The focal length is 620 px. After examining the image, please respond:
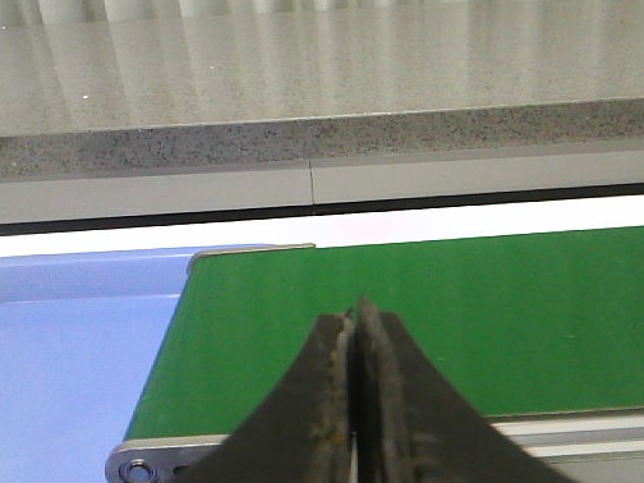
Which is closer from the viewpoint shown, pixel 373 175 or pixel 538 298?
pixel 538 298

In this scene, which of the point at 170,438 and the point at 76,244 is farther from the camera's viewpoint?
the point at 76,244

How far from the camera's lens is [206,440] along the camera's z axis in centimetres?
26.3

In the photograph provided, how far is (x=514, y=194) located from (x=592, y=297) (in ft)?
0.903

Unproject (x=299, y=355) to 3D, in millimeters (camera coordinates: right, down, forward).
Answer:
(-3, 18, 99)

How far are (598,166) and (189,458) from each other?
460mm

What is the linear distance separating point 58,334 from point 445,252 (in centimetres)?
27.4

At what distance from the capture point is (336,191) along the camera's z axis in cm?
58.5

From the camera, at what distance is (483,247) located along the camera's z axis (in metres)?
0.373

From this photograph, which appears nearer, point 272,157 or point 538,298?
point 538,298

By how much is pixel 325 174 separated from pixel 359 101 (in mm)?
75

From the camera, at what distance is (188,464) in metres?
0.262

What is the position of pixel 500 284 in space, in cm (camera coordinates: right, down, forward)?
(9.7, 2.3, 33.9)

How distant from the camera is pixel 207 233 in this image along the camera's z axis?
57.3 cm

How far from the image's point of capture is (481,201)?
58.5 cm

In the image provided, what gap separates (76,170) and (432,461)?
0.561m

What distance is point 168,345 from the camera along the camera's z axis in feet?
1.058

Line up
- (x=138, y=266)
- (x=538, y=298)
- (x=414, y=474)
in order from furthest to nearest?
(x=138, y=266)
(x=538, y=298)
(x=414, y=474)

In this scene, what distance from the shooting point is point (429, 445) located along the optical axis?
0.073 metres

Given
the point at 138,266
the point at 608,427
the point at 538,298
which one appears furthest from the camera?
the point at 138,266

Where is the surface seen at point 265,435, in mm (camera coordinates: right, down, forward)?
(-7, 23, 76)

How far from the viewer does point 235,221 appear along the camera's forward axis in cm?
60.0

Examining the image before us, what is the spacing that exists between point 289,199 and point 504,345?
1.084ft
